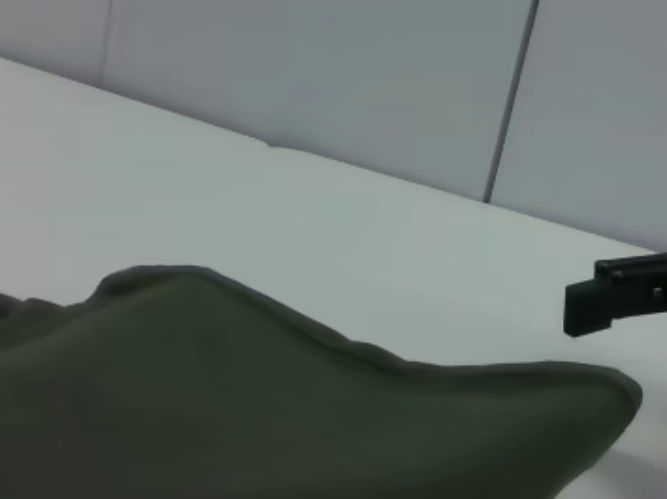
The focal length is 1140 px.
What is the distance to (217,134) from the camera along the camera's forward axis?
91.6cm

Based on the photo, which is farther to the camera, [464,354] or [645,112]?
[645,112]

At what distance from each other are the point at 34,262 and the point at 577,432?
0.880ft

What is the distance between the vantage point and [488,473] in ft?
1.343

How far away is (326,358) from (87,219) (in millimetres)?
224

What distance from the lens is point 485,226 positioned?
0.796m

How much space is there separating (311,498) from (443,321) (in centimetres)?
23.7

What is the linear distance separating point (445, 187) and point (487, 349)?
33.0 cm

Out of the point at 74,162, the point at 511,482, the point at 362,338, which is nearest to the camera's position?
the point at 511,482

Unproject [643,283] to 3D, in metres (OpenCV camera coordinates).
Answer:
(0.124, 0.013, 0.467)

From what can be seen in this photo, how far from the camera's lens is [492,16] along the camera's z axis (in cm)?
83.1

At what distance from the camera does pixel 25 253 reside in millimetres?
563

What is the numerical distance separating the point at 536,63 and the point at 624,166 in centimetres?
9.6

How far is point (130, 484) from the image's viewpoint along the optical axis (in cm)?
35.3

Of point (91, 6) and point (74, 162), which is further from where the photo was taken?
point (91, 6)

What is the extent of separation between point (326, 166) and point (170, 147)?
0.400 feet

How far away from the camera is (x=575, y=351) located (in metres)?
0.580

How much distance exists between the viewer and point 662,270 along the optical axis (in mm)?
467

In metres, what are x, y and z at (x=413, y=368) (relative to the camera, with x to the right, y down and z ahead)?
(0.033, 0.049, 0.480)

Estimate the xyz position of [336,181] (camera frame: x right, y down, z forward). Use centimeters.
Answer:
(0.2, -5.0, 83.6)

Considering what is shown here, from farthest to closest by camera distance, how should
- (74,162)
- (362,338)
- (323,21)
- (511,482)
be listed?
(323,21) > (74,162) > (362,338) > (511,482)

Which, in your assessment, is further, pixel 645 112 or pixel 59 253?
pixel 645 112

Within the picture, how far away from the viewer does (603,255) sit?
776 millimetres
